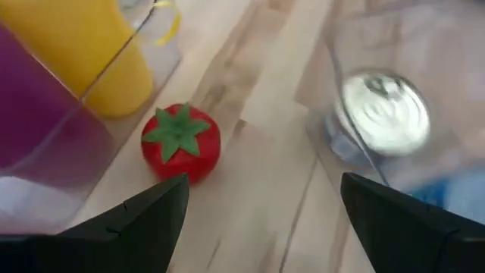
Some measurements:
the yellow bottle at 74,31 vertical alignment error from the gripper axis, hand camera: up: 6.7 centimeters
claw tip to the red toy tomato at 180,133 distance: 9.3 centimeters
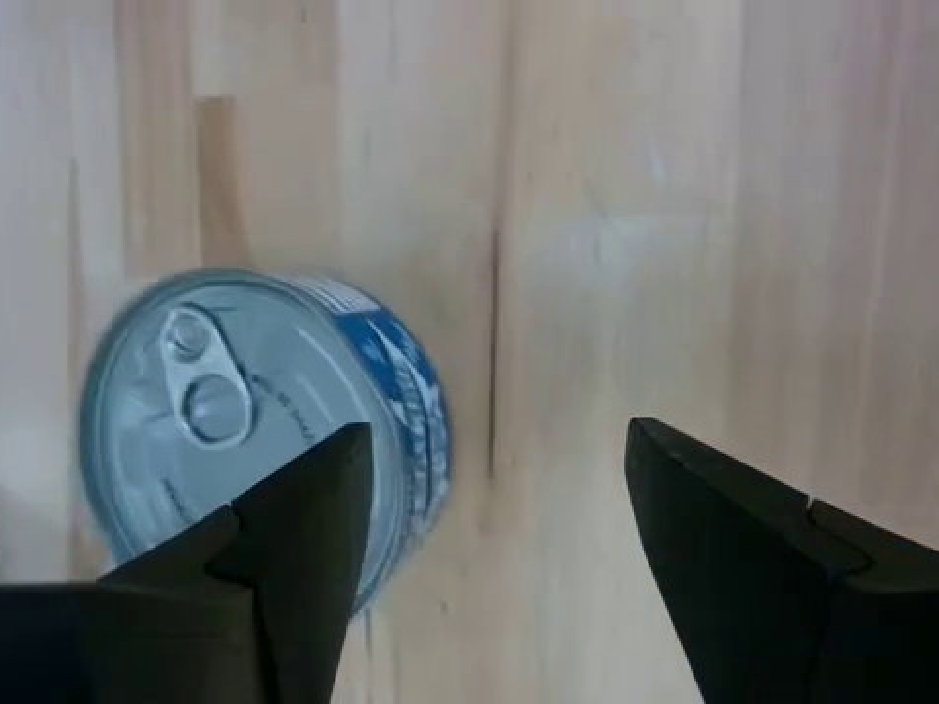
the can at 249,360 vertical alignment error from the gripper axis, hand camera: up: 0.6 centimeters
